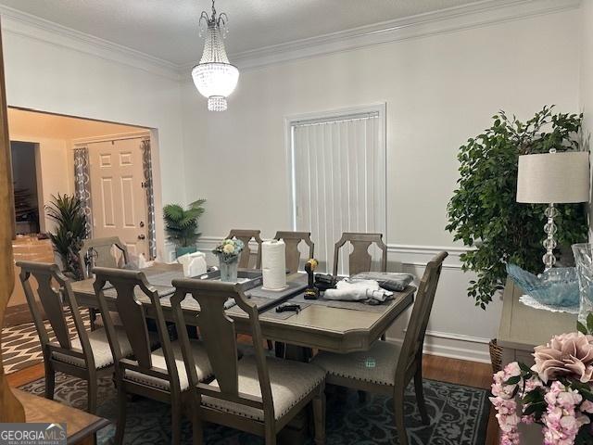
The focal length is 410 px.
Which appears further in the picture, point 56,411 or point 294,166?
point 294,166

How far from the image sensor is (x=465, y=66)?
3352 mm

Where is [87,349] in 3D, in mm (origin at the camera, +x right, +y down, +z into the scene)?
(-1196, 724, 2346)

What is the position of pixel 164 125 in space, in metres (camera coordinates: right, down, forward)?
(-1.49, -1.09, 4.63)

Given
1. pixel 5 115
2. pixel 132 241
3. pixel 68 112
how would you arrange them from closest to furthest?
1. pixel 5 115
2. pixel 68 112
3. pixel 132 241

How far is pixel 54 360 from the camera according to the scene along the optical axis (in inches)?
100

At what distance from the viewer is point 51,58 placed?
3.56 meters

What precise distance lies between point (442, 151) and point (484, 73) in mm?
677

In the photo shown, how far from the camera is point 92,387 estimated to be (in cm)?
235

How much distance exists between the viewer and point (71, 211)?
18.1 ft

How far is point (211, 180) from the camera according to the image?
15.5 ft

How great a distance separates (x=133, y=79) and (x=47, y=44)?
0.87 m

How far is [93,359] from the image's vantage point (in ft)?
7.79

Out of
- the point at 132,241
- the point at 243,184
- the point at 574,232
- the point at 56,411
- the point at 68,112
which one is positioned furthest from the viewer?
the point at 132,241

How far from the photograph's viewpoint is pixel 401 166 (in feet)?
12.0

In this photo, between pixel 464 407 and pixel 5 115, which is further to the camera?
pixel 464 407

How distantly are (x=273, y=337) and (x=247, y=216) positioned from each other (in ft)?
8.40

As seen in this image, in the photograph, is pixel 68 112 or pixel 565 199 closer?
pixel 565 199

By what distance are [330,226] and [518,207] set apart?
179 centimetres

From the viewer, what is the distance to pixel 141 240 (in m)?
5.25

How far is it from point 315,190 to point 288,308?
205 cm

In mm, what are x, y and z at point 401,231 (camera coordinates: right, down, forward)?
(948, 79, 3695)

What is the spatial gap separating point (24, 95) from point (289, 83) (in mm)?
2323
